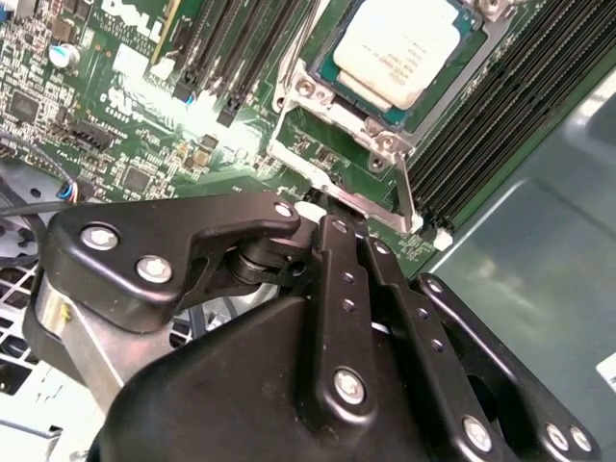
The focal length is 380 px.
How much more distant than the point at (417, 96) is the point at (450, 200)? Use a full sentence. Measured from the camera, the point at (450, 200) sits behind the point at (417, 96) by 32 millimeters.
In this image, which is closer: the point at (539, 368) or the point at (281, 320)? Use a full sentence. Between the point at (539, 368) and the point at (281, 320), the lens is nearest to the point at (281, 320).
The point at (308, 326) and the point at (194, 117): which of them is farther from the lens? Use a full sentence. Checking the point at (308, 326) against the point at (194, 117), the farther from the camera turns out to be the point at (194, 117).
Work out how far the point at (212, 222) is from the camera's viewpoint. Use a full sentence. The point at (212, 222) lies at roughly 95 millimeters from the camera.
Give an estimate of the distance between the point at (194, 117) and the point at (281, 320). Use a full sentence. The segment joining the point at (194, 117) and the point at (281, 320) has a length of 132 millimeters.
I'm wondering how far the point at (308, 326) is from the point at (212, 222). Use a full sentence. The point at (212, 222) and the point at (308, 326) sit about 36 millimeters from each other.
